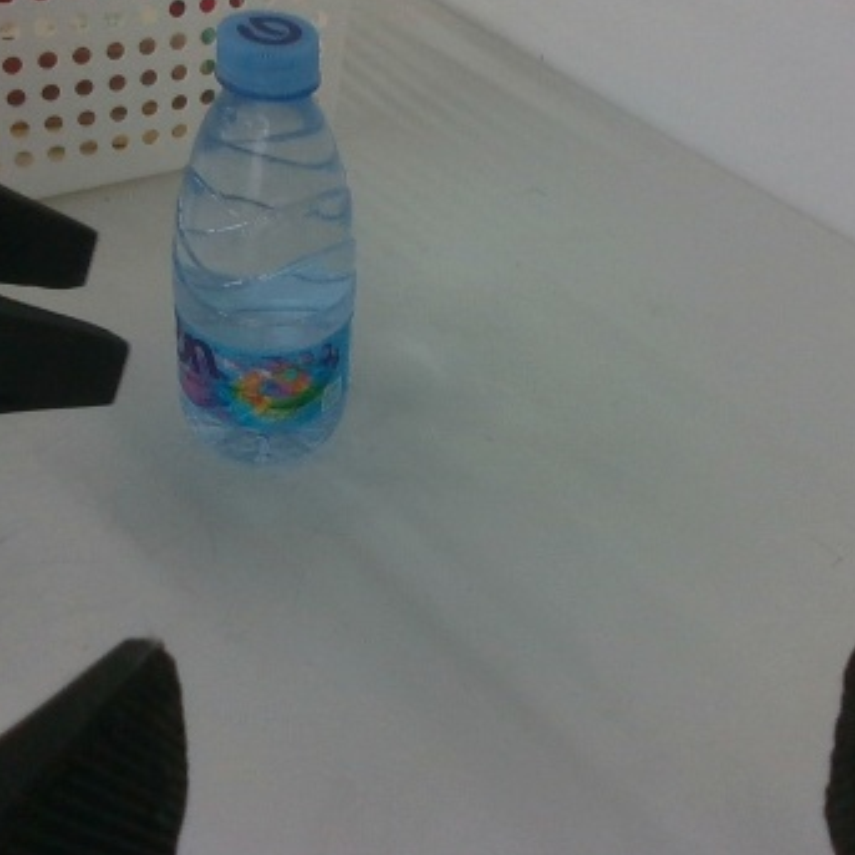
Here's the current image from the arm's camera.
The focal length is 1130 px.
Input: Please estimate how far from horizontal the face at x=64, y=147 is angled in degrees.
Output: 87
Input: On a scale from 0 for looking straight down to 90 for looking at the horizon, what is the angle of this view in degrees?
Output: 48
